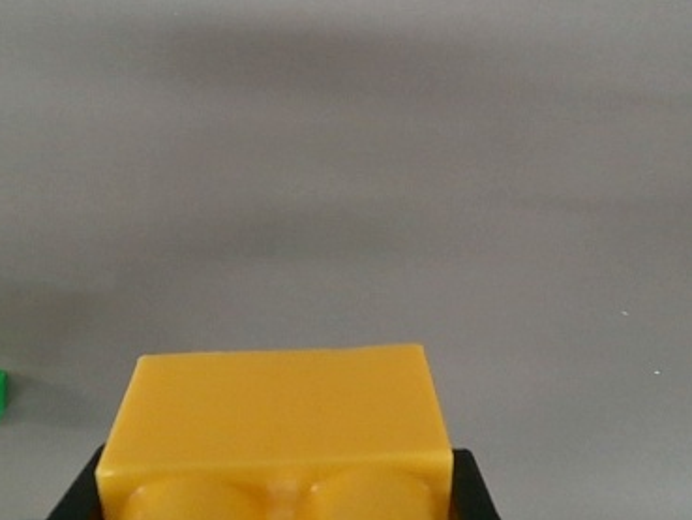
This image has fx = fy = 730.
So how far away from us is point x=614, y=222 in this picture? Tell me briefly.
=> 17.0 inches or so.
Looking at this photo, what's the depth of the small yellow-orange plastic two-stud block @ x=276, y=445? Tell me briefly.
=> The small yellow-orange plastic two-stud block @ x=276, y=445 sits about 5.2 inches away.
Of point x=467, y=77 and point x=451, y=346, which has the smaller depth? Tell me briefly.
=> Point x=467, y=77 is in front.
